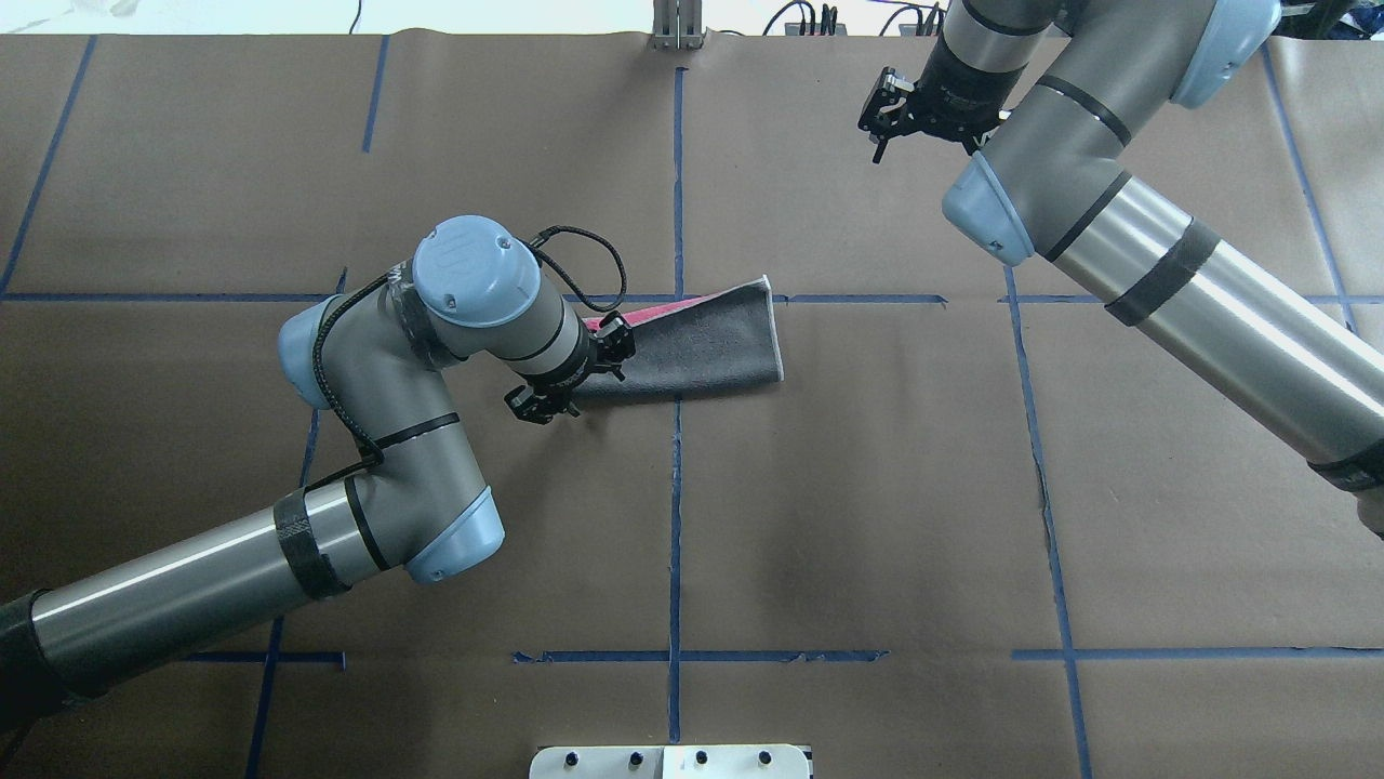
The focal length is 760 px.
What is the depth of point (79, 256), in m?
0.901
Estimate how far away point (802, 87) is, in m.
1.013
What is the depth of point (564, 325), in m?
0.620
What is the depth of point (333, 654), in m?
0.755
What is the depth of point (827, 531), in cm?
80.0
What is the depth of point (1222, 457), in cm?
83.0
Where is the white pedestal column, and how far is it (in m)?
(666, 761), 0.686 m
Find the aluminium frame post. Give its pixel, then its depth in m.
(677, 24), 0.992 m
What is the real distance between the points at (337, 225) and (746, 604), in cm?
66.5
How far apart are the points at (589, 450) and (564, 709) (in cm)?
26.2
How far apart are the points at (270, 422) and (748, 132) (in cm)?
67.0
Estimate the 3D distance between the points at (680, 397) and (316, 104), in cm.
62.8
